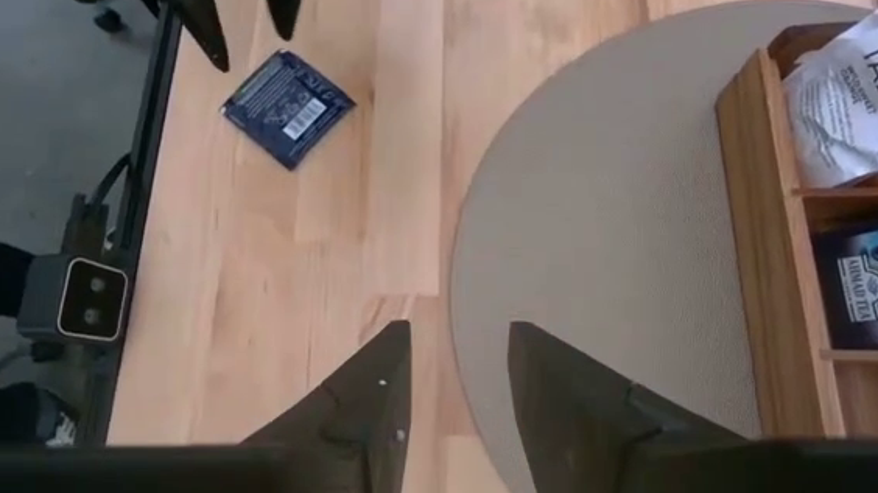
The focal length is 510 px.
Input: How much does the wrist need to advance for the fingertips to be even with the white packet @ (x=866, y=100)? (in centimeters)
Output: 14.9
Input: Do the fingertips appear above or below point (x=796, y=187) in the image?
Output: below
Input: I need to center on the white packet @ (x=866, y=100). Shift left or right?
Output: right
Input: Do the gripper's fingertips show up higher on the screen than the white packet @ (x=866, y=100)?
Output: no
